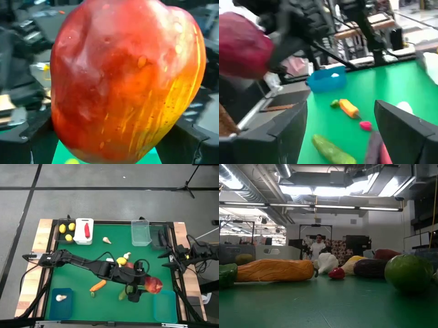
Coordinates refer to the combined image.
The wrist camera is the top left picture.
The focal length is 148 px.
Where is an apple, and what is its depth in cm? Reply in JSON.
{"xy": [128, 79], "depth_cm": 6.0}
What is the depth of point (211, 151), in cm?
5.8
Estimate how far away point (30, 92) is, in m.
0.373
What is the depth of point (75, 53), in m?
0.066
